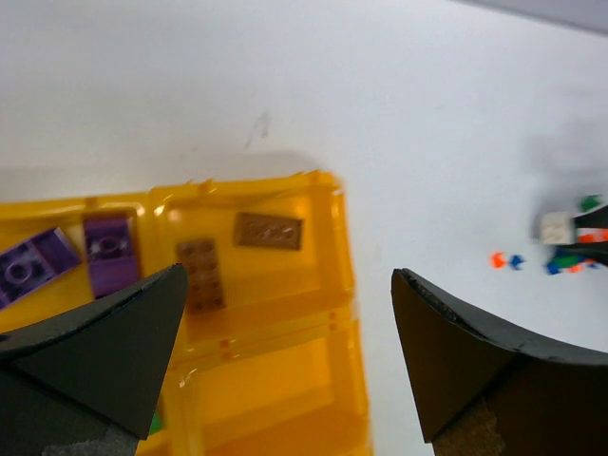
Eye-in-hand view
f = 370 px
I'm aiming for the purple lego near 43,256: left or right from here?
left

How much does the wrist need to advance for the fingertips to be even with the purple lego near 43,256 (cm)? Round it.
6cm

